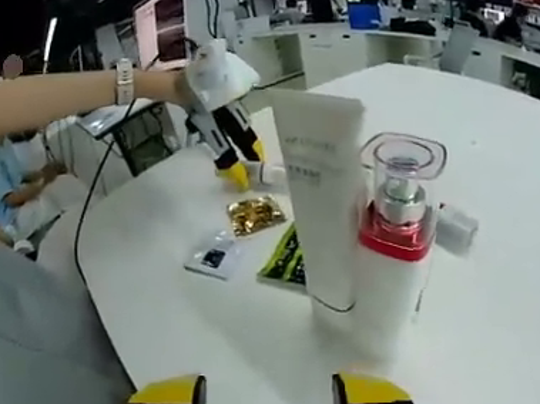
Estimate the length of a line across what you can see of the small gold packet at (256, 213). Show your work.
Actual span ≈ 6.3 cm
Opposite edges: (231, 222), (279, 206)
Span in pixels = √((279 - 231)² + (222 - 206)²) = 51 px
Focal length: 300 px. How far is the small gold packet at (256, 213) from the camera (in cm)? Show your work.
Distance from the camera = focal length × actual span / span in pixels = 300 × 6.3 / 51 = 37.1 cm
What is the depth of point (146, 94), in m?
0.31
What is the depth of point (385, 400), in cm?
8.1
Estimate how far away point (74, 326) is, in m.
0.29
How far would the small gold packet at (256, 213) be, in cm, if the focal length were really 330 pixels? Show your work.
Distance from the camera = focal length × actual span / span in pixels = 330 × 6.3 / 51 = 40.8 cm
